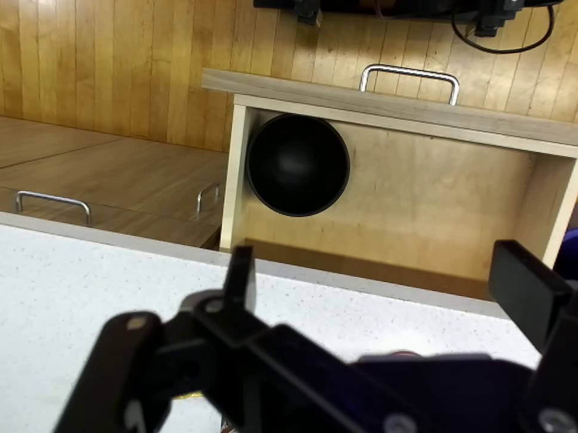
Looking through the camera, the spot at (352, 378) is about 0.081 meters away.
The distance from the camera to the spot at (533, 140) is 0.423 meters.
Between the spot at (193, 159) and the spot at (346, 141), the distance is 0.640 meters.
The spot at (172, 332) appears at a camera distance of 0.114 meters.
